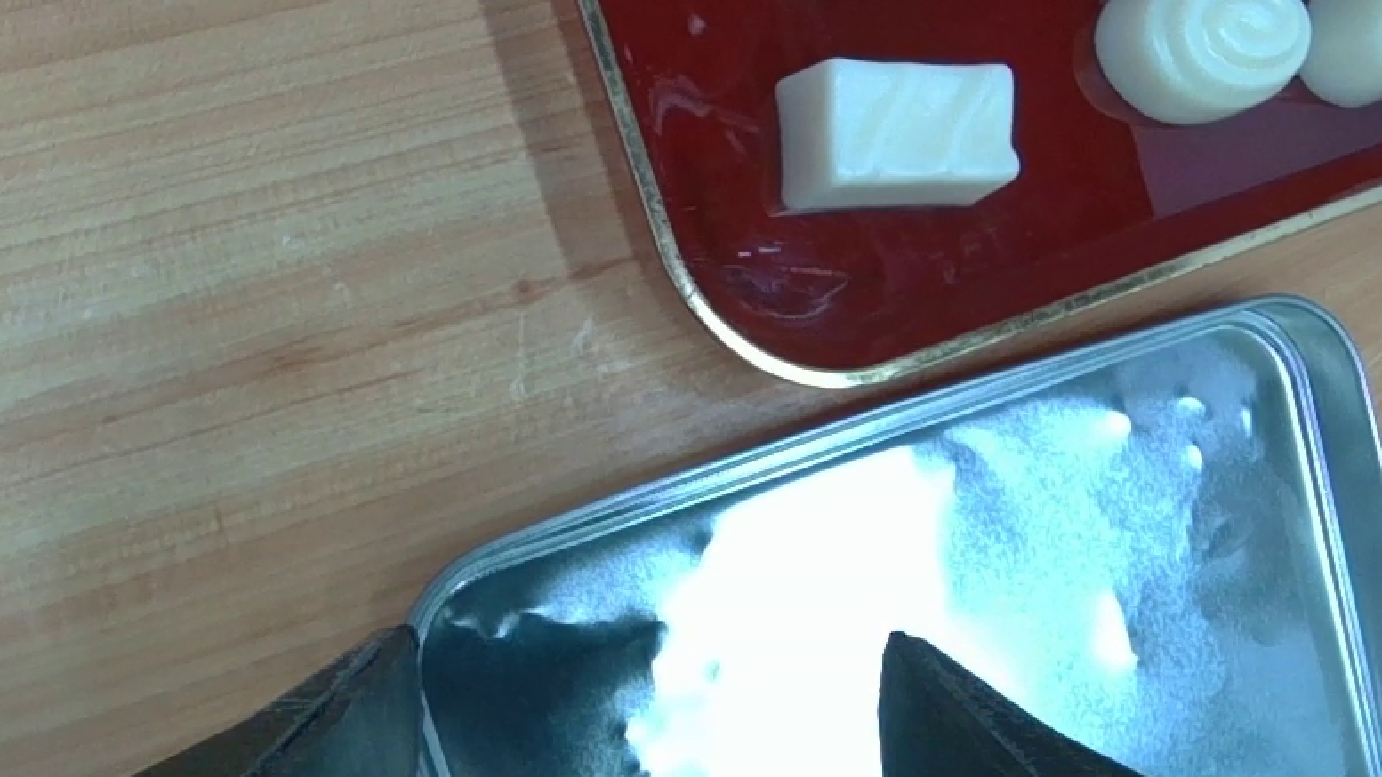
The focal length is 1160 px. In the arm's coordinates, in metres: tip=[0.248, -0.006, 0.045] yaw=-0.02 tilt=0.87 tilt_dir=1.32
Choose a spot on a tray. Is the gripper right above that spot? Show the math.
Tray: pixel (678, 217)
Where the gripper would land: (588, 632)
Gap right in the picture ≈ 0.011 m
Gap up in the picture ≈ 0.064 m
Picture right, in the arm's axes = (cos(yaw), sin(yaw)) = (cos(-0.02), sin(-0.02)) = (1.000, -0.020)
Picture up, in the arm's axes = (-sin(yaw), cos(yaw)) = (0.020, 1.000)
Move = gap right · picture right + gap up · picture up = 0.011 · (1.000, -0.020) + 0.064 · (0.020, 1.000) = (0.012, 0.064) m
New position = tip + move = (0.248, -0.006) + (0.012, 0.064) = (0.260, 0.058) m
Length of the move = √(0.012² + 0.064²) = 0.065 m
Lined up (within 0.02 m)? 0.065 ≥ 0.02, so no
